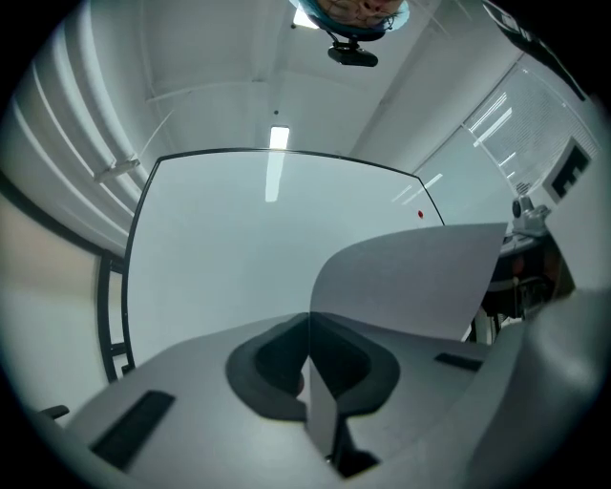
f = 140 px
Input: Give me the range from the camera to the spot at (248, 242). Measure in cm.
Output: Roughly 29.0 centimeters.
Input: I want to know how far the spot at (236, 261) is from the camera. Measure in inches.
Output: Roughly 10.6 inches.
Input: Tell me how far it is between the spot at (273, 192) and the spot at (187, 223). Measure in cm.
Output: Roughly 21.8 centimeters.
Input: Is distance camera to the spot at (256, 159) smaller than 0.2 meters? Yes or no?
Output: No.
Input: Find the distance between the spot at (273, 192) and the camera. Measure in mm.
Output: Roughly 354 millimeters.
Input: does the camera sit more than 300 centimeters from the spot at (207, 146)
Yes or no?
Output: No.
